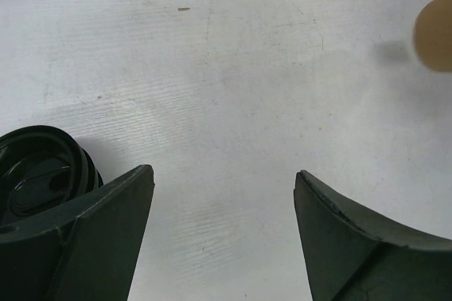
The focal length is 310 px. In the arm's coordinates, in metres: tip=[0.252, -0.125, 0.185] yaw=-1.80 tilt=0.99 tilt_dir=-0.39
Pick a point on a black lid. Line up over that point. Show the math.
Black lid: pixel (36, 169)
Spot straight below the gripper: (191, 169)
Error right in the image ≈ -0.119 m
Error up in the image ≈ 0.001 m
Image right, in the arm's axes = (cos(yaw), sin(yaw)) = (cos(-1.80), sin(-1.80)) = (-0.227, -0.974)
Image up, in the arm's axes = (-sin(yaw), cos(yaw)) = (0.974, -0.227)
Move = error right × image right + error up × image up = -0.119 × (-0.227, -0.974) + 0.001 × (0.974, -0.227) = (0.028, 0.116) m
Goal = tip + move = (0.252, -0.125) + (0.028, 0.116) = (0.280, -0.009) m
Distance to move = √(0.028² + 0.116²) = 0.119 m
Lined up before moving (within 0.02 m)? 0.119 ≥ 0.02, so no
